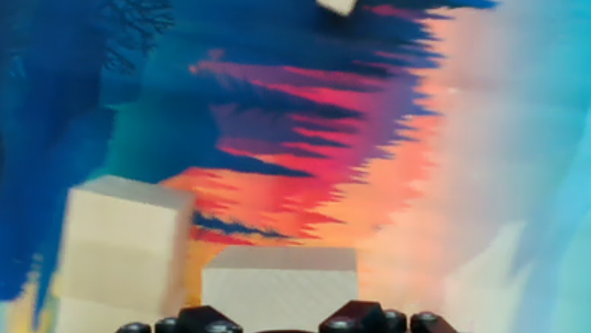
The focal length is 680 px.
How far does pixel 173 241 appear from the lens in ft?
1.279

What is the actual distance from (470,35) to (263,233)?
0.179 m

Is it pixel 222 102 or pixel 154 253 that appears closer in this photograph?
pixel 154 253

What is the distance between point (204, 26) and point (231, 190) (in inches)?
4.14

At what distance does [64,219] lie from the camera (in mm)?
445

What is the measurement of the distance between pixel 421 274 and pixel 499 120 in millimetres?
108

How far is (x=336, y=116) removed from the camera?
0.430 meters

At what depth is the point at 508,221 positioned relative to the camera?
43.5 centimetres

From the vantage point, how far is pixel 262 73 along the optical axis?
0.428 meters

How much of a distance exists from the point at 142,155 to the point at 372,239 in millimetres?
157

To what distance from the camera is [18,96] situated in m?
0.435

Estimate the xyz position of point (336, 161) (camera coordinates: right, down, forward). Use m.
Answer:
(0.026, -0.003, 0.434)

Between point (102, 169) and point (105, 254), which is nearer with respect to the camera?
point (105, 254)

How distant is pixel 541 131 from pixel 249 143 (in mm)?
181

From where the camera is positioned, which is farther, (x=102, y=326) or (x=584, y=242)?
(x=584, y=242)

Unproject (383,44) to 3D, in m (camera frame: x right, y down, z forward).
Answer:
(0.055, -0.075, 0.423)

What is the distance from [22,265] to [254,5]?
226 millimetres

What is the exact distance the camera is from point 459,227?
0.436 m

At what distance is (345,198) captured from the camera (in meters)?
0.436

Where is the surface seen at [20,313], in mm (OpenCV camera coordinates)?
(-181, 97, 454)

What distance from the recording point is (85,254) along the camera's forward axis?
0.386 metres
